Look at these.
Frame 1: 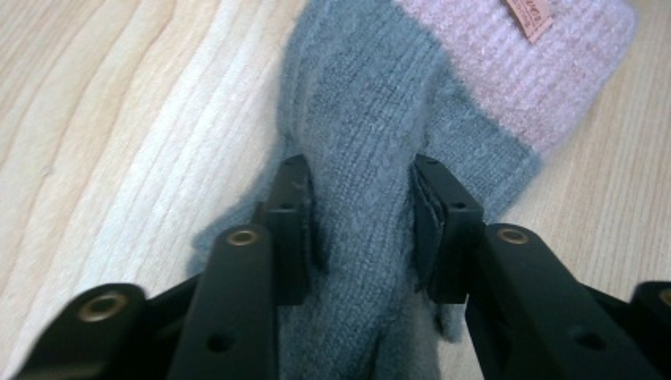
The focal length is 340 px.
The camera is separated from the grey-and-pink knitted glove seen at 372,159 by 9 centimetres.
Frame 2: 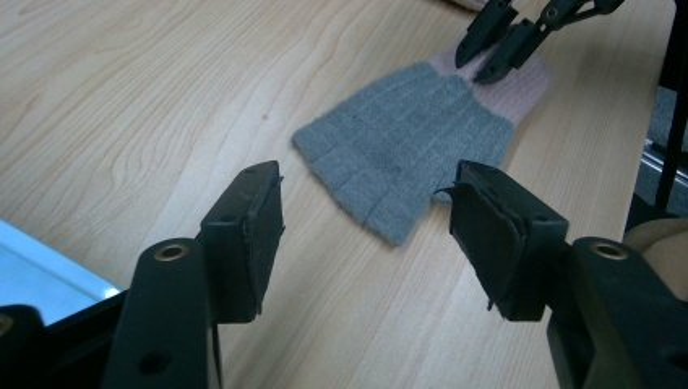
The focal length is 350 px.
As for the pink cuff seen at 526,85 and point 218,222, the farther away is the pink cuff seen at 526,85.
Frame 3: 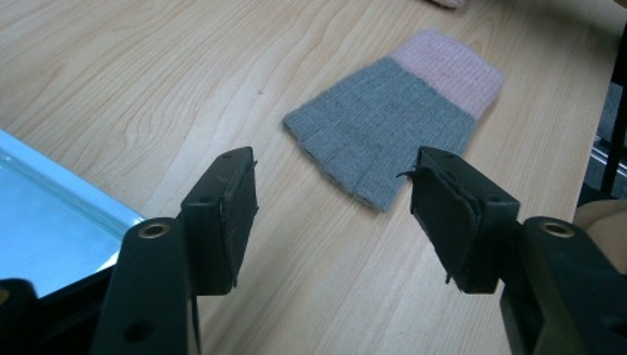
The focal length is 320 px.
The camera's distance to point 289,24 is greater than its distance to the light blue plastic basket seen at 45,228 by 9 centimetres.
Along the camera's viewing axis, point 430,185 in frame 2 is 22 centimetres out.
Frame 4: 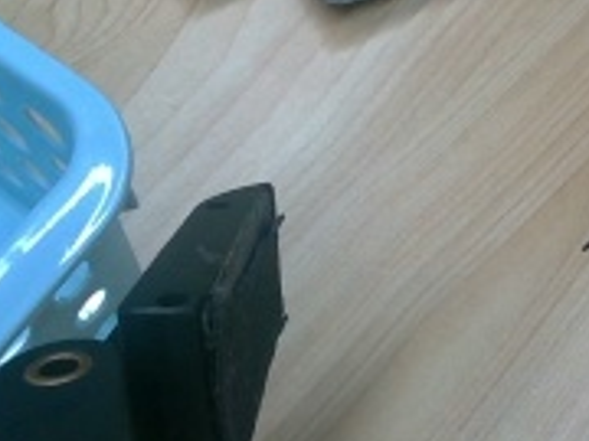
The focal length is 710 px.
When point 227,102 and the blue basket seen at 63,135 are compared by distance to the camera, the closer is the blue basket seen at 63,135.
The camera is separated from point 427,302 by 19 centimetres.
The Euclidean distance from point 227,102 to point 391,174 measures 5 centimetres.
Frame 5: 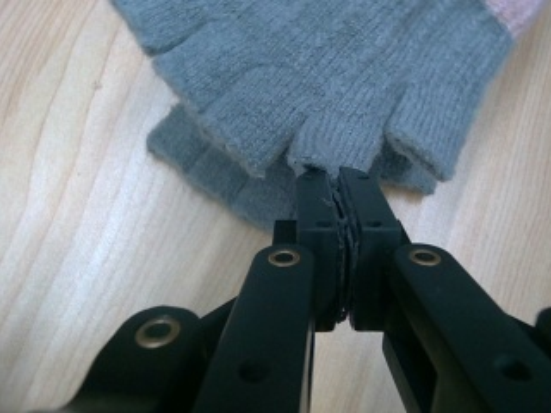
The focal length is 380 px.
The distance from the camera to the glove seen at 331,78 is 12 centimetres.
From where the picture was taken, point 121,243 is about 15 centimetres away.
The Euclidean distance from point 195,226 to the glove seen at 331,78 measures 8 centimetres.
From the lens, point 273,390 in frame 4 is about 18 centimetres away.
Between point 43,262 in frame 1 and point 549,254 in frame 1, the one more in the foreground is point 549,254 in frame 1.
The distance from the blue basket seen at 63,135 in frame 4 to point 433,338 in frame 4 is 11 centimetres.
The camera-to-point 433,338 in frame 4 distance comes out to 18 centimetres.
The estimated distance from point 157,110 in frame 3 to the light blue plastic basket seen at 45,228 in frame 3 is 9 centimetres.
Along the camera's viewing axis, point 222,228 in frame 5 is 15 centimetres out.
